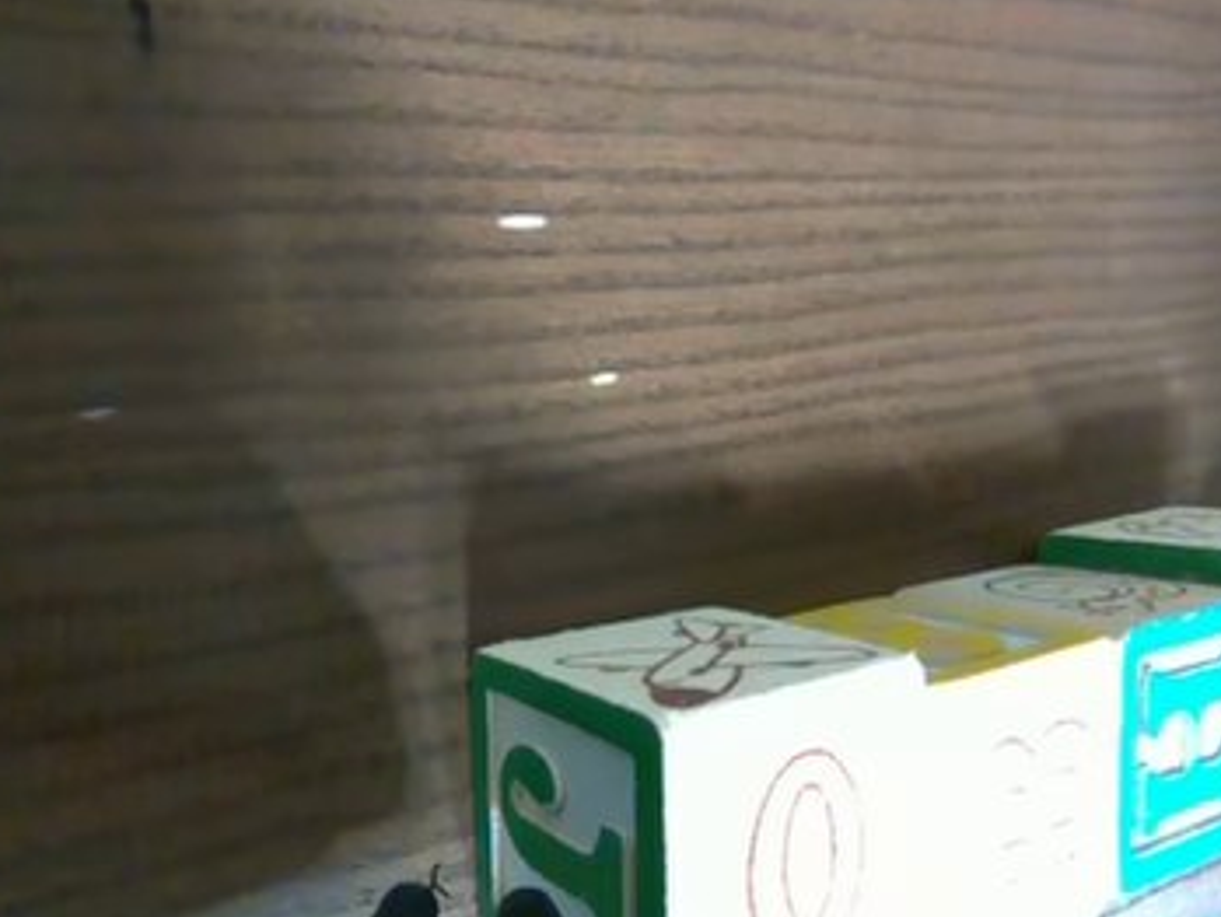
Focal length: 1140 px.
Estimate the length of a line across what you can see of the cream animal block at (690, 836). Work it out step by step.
True size: about 3.9 cm
Opposite edges: (477, 836), (904, 836)
Size in the image = 904 - 477 = 427 px
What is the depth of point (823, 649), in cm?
10.2
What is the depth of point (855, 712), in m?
0.095
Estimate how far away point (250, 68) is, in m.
0.095
